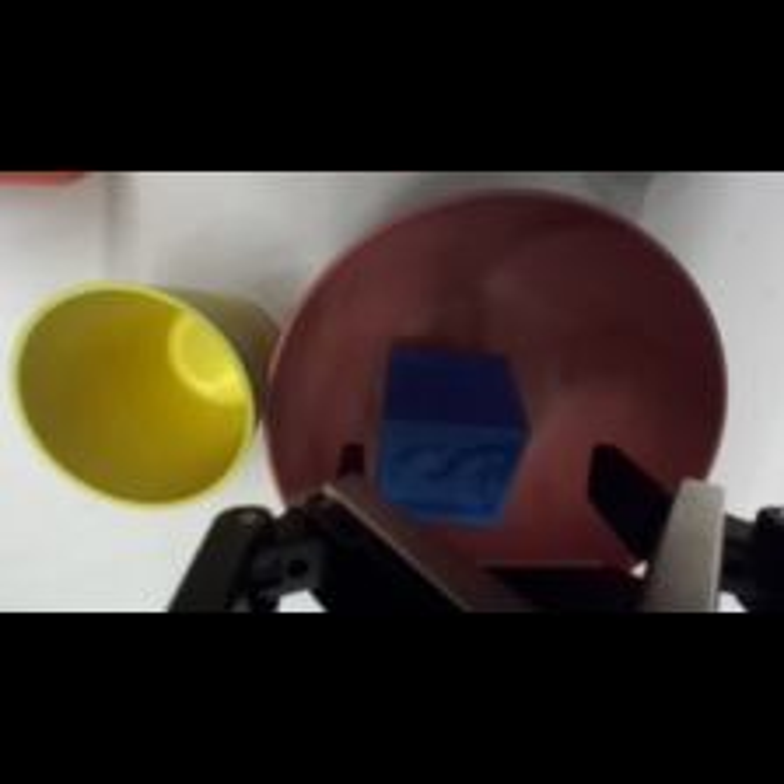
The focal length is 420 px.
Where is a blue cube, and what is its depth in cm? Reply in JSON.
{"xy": [456, 435], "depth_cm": 15.1}
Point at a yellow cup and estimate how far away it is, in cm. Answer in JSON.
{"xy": [152, 397], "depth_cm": 19.4}
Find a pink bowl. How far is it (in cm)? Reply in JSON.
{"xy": [607, 337], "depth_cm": 19.0}
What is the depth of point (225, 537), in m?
0.091
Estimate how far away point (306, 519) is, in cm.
10.4
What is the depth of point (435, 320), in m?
0.205
